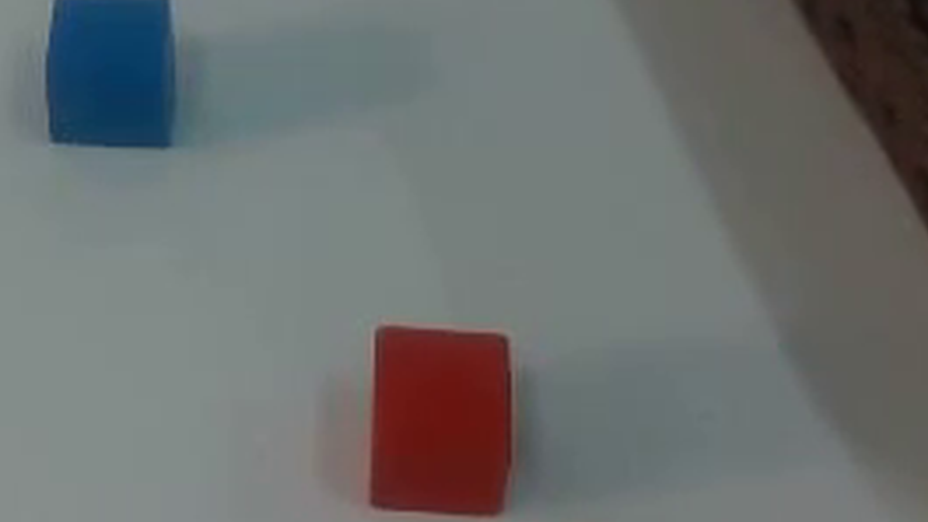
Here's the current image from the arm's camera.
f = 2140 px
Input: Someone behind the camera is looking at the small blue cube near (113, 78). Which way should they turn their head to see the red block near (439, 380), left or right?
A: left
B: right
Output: B: right
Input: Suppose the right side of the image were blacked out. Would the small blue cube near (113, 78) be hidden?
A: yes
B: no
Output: B: no
